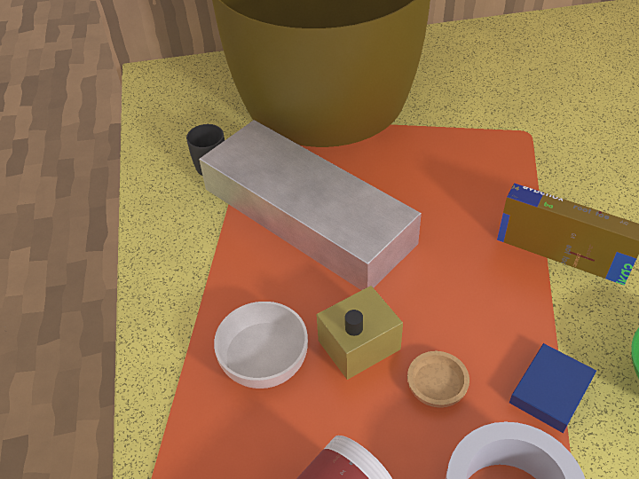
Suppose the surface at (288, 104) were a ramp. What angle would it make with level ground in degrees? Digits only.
82
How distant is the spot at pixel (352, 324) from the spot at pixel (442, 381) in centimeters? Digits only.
10.4
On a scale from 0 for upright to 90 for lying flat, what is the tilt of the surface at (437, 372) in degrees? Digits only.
90
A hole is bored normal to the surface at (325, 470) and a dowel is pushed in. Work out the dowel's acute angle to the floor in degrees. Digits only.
68
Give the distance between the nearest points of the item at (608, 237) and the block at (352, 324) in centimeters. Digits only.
16.8
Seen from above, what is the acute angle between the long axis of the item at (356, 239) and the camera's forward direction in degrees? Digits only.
47
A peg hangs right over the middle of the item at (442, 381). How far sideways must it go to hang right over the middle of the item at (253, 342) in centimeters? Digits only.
16.5
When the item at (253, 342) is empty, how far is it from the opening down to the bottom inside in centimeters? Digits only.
2.4
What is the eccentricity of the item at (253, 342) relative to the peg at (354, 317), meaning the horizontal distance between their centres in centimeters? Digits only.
8.6
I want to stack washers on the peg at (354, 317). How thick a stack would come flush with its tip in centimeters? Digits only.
1.8
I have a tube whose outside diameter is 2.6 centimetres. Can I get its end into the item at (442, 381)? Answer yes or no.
yes
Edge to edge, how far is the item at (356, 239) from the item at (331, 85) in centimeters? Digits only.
1.9
